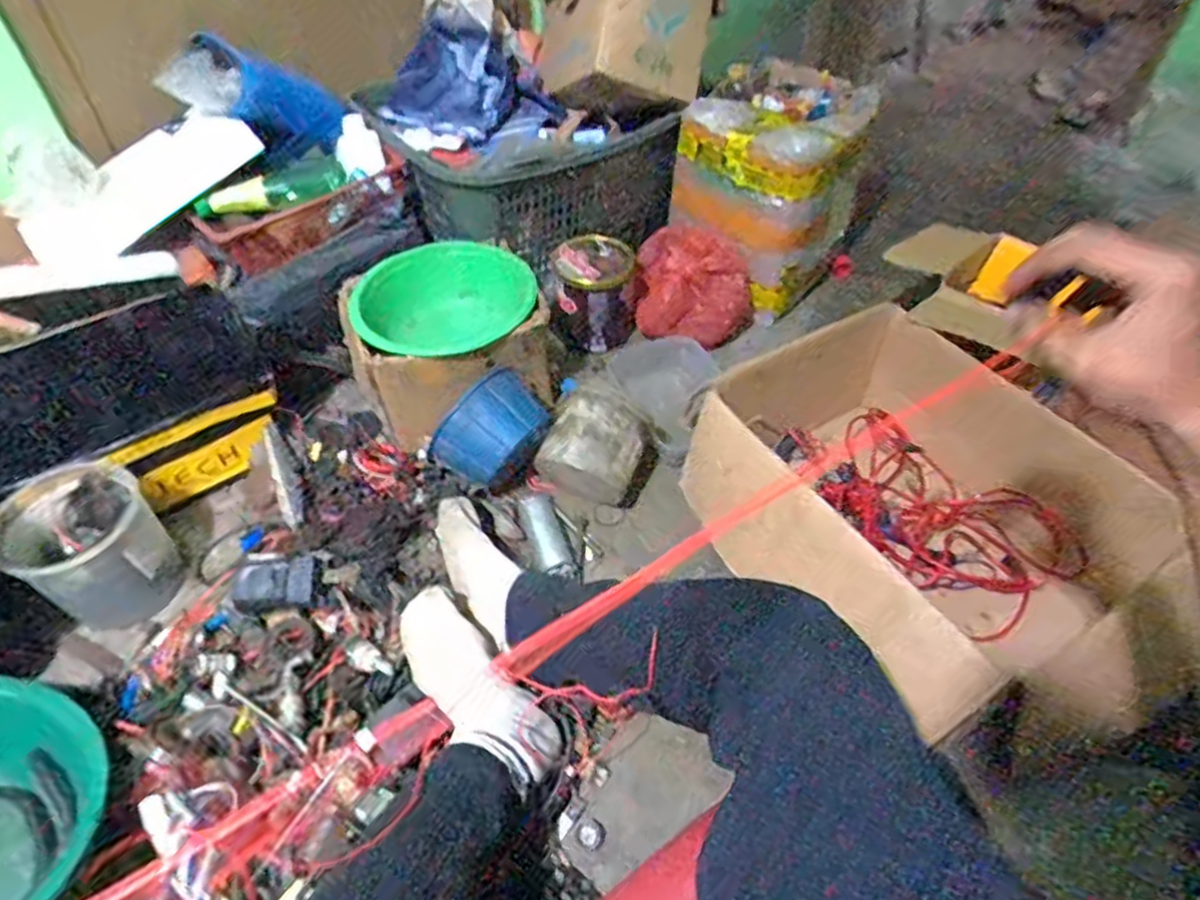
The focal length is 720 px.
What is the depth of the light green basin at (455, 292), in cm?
110.4
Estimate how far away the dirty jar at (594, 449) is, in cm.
105.4
